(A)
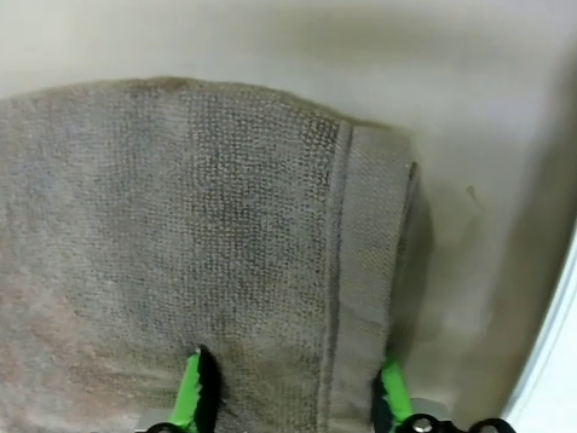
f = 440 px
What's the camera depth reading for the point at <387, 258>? 11.5 cm
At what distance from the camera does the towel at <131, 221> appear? 12.5 cm
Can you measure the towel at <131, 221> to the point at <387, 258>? 7.4 cm
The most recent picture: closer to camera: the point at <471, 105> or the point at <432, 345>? the point at <471, 105>
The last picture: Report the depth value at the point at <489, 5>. 11.3 cm
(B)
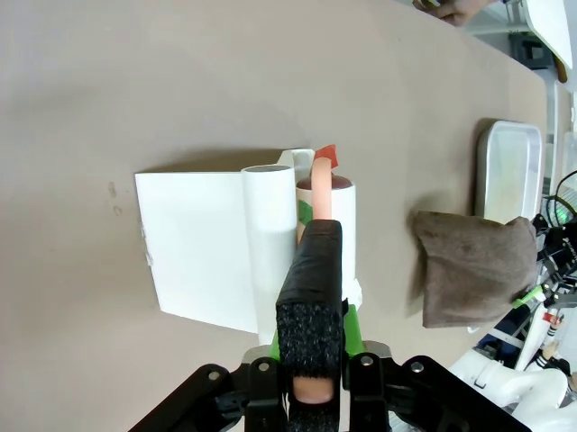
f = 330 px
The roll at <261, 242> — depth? 15.8 cm
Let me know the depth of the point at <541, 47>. 208.3 cm
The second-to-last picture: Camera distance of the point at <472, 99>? 12.2 cm
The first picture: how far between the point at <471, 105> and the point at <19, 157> 14.0 cm
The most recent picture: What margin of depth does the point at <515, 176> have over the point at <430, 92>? 18.4 cm
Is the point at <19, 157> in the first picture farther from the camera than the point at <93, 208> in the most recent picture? no
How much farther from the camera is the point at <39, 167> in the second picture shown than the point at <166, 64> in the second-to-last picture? 3.6 cm
